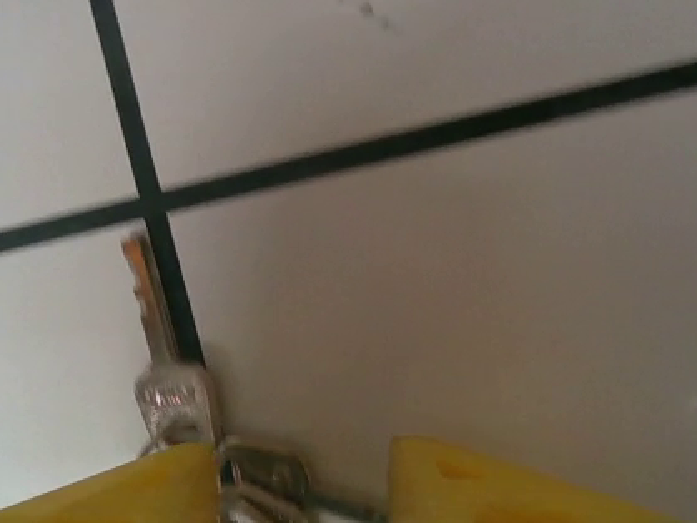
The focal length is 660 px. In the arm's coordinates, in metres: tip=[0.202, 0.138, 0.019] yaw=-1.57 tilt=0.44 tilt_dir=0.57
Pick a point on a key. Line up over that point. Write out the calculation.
Key: at (172, 398)
Spot straight below the gripper: (315, 445)
Error right in the image ≈ -0.023 m
Error up in the image ≈ 0.007 m
Image right, in the arm's axes = (cos(yaw), sin(yaw)) = (cos(-1.57), sin(-1.57)) = (0.001, -1.000)
Image up, in the arm's axes = (-sin(yaw), cos(yaw)) = (1.000, 0.001)
Move = error right · image right + error up · image up = -0.023 · (0.001, -1.000) + 0.007 · (1.000, 0.001) = (0.007, 0.023) m
New position = tip + move = (0.202, 0.138) + (0.007, 0.023) = (0.209, 0.161) m
Distance to move = √(0.007² + 0.023²) = 0.024 m
Lined up before the move (within 0.02 m)? 0.024 ≥ 0.02, so no
